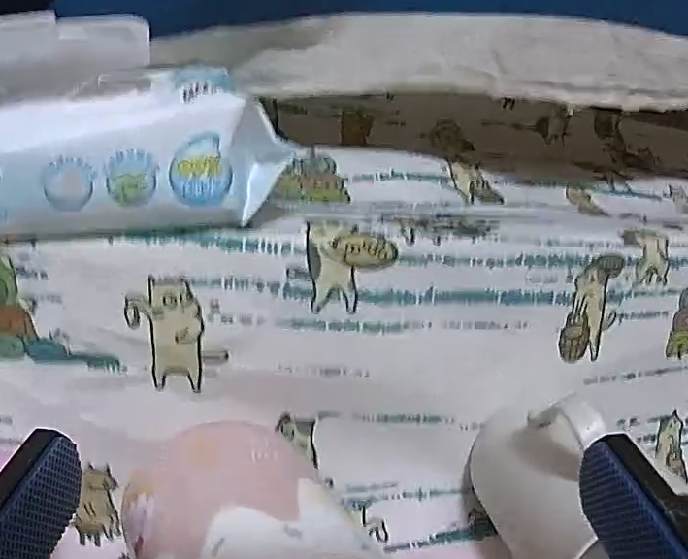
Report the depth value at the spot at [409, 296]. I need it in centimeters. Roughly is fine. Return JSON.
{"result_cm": 26}
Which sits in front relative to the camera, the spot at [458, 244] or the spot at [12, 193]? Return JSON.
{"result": "spot at [12, 193]"}
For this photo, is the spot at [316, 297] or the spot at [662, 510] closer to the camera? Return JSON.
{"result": "spot at [662, 510]"}
